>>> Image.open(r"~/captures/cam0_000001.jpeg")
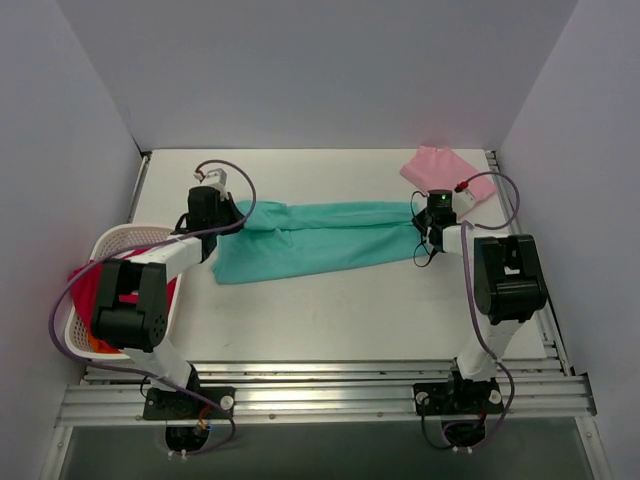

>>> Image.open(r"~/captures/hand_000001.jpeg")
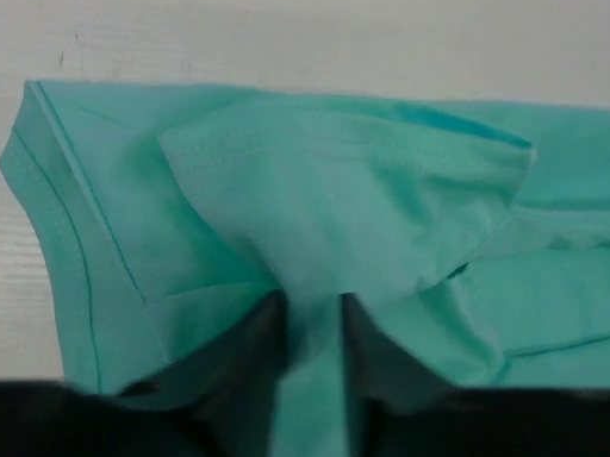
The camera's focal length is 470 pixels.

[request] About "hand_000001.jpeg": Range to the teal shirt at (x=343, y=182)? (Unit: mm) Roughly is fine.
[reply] About 182 millimeters
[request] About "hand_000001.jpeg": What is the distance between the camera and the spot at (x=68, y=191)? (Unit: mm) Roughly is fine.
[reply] About 187 millimeters
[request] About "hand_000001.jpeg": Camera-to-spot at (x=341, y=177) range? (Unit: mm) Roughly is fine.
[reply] About 182 millimeters
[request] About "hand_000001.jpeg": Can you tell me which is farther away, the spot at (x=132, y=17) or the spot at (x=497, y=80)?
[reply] The spot at (x=497, y=80)
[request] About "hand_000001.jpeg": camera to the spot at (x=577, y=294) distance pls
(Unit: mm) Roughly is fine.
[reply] About 255 millimeters
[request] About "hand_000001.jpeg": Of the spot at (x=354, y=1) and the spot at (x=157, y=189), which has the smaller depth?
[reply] The spot at (x=157, y=189)
